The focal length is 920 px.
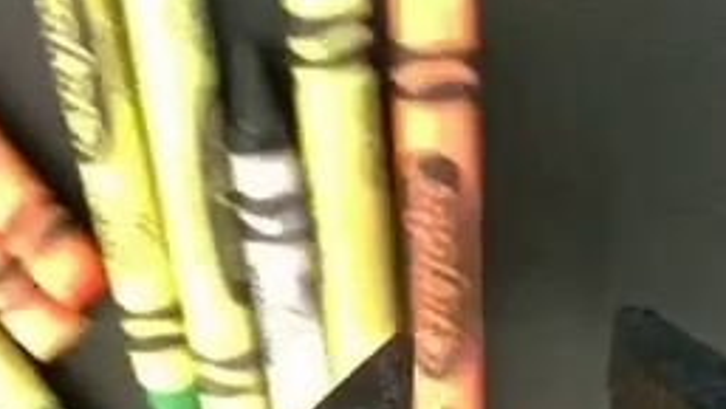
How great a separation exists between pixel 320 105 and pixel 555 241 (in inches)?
1.35

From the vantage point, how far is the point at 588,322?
4.61 inches

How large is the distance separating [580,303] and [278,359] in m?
0.039

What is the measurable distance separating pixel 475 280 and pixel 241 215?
30mm

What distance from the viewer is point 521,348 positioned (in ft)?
0.393

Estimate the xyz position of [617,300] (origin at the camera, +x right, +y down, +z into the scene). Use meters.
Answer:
(0.032, 0.012, 0.115)

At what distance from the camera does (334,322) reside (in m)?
0.114

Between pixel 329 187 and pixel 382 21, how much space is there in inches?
0.82

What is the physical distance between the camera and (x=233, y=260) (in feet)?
0.380

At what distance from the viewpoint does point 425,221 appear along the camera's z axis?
0.108 metres

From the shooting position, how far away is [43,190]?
0.124 meters

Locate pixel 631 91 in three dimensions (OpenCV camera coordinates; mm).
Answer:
(32, -13, 107)

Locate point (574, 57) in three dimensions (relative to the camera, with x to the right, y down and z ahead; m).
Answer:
(0.025, -0.017, 0.107)

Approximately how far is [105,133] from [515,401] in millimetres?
64

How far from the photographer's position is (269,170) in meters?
0.110

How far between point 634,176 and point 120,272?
0.219 ft

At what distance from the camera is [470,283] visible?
0.363 ft

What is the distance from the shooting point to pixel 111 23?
0.365 feet
